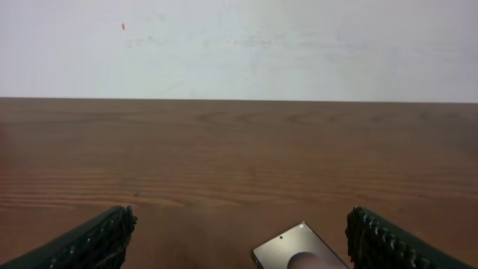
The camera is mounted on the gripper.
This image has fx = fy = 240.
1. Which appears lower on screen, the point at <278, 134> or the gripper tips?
the gripper tips
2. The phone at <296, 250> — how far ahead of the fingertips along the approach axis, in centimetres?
10.5cm
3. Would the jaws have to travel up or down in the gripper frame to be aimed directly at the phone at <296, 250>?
down
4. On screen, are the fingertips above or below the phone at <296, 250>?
above
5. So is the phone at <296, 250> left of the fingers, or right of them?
right
